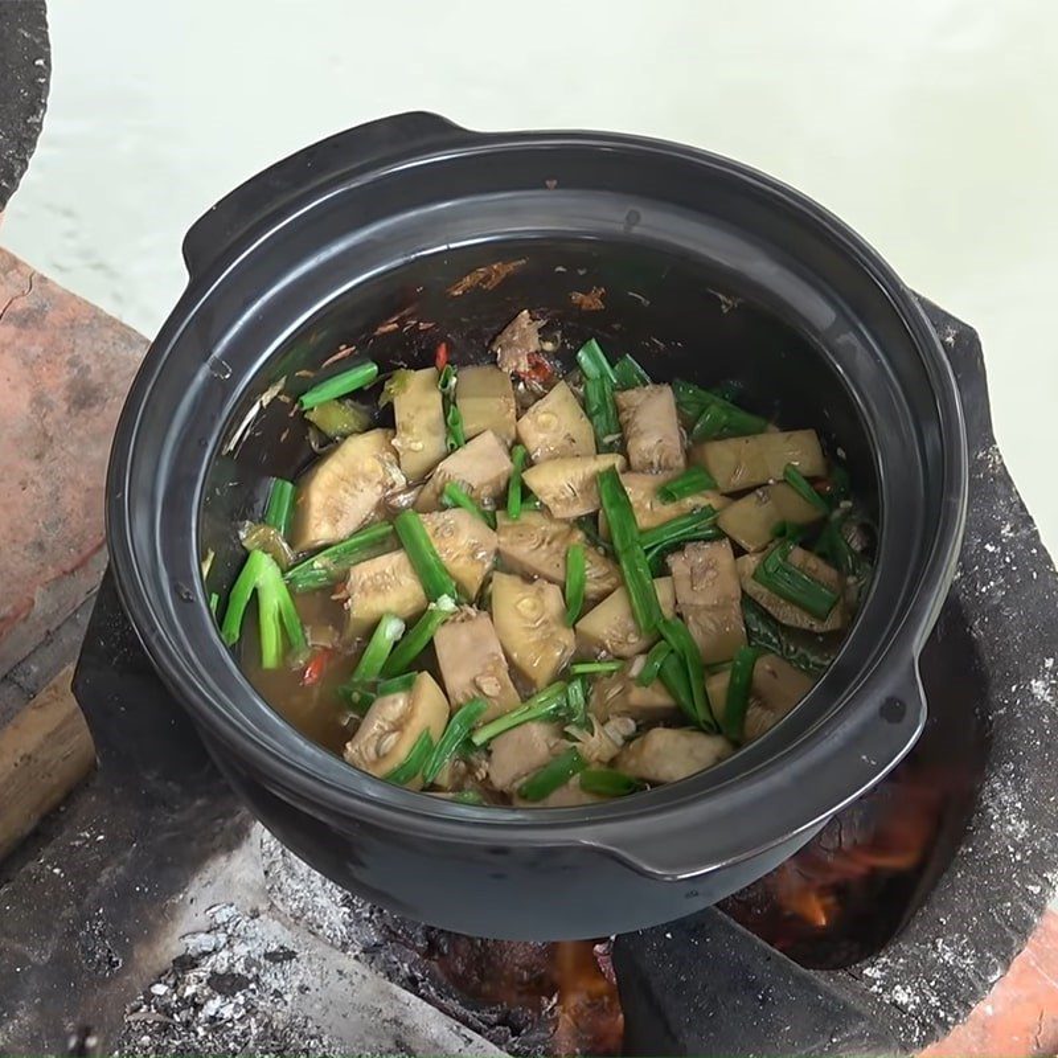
[request] What is the distance between the camera and the food in pot @ (542, 577)? A rough figure will do.
[reply] 637 mm
[request] Can you tell whether the food in pot @ (542, 577) is broader than 380 mm? Answer yes or no.
[reply] No
[request] Measure the width of the pot rim @ (597, 820) from the image. A rough figure will do.
[reply] 215 mm
[request] I'd like the real length of the pot handle @ (800, 796), please. A rough figure will do.
[reply] 83 mm
[request] What distance separates the food in pot @ (542, 577) from the pot handle @ (800, 796)? A rough figure will do.
[reply] 170 mm
